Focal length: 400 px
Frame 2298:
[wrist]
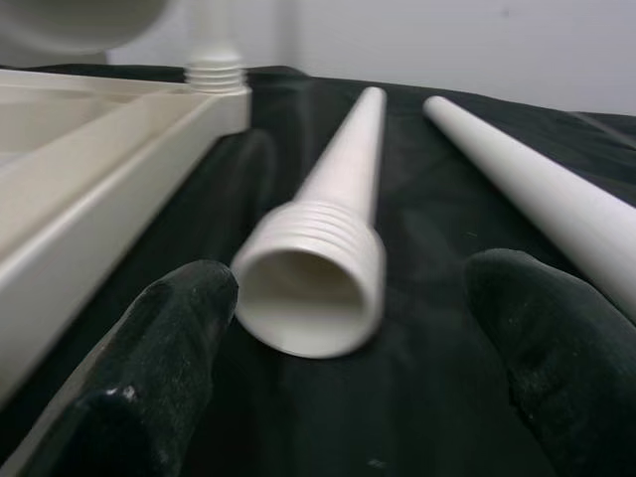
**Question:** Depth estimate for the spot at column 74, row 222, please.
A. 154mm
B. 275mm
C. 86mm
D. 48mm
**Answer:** A

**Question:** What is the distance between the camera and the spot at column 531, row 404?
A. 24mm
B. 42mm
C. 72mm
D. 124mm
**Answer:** C

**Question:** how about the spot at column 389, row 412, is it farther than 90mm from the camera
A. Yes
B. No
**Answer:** A

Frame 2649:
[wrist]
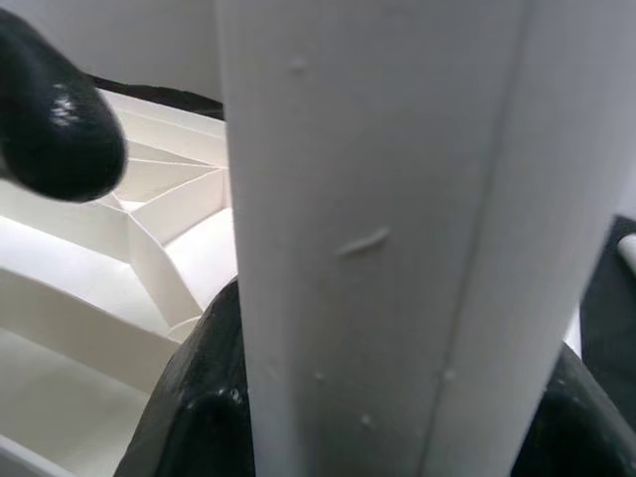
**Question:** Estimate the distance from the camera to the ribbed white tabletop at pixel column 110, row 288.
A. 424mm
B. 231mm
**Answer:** B

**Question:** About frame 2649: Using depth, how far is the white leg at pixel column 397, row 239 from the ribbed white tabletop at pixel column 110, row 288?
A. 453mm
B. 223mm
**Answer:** B

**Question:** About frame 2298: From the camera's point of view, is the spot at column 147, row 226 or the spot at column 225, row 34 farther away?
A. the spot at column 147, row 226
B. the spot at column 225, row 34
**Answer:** B

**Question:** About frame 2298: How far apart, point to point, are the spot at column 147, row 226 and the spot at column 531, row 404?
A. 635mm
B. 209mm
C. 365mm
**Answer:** B

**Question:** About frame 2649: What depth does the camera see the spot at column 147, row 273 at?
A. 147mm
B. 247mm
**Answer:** B

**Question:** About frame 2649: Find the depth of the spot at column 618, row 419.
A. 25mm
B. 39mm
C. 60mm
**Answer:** C

